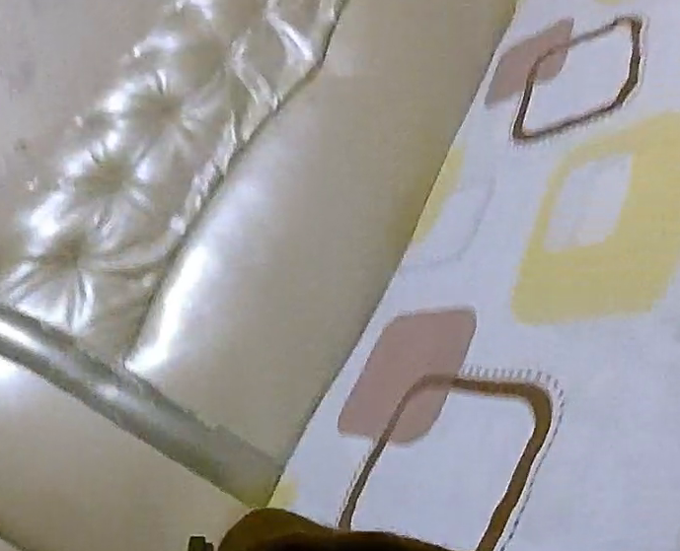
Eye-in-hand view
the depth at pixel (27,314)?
Roughly 739 millimetres
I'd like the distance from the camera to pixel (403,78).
Roughly 977 millimetres
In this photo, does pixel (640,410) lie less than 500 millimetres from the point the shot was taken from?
Yes
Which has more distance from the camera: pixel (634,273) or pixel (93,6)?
Pixel (93,6)
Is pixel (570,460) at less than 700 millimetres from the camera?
Yes
